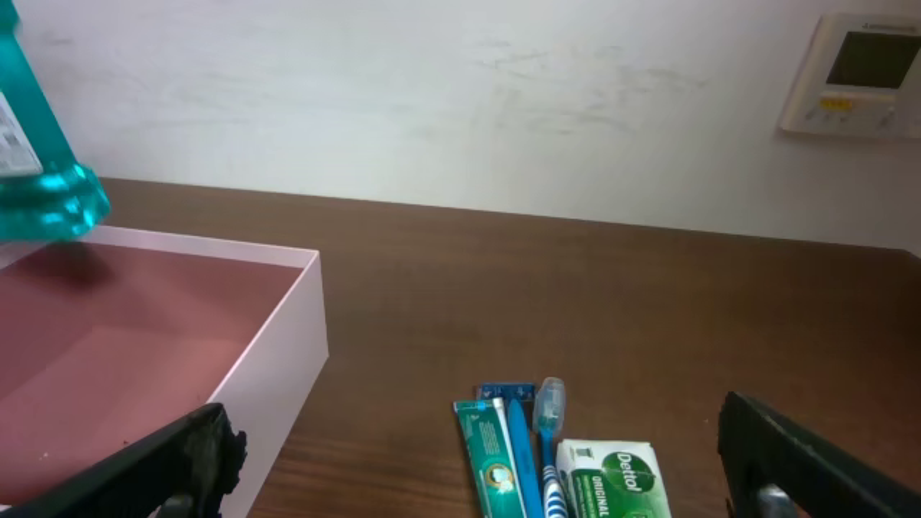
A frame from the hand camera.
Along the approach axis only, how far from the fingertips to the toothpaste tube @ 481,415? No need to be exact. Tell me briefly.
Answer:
About 164 mm.
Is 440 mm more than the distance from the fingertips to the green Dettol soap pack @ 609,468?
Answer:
yep
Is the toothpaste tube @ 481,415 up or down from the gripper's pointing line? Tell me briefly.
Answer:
Move down.
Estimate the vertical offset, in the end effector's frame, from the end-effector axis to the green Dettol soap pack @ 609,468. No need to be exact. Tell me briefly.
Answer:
You'd move 137 mm down.
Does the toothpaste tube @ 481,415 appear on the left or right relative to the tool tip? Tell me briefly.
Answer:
right
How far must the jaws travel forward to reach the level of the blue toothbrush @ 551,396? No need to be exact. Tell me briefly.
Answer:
Approximately 170 mm.
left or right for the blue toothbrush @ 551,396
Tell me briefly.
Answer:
right
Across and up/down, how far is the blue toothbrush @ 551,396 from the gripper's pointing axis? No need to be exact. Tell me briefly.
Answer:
It's 62 mm right and 139 mm down.
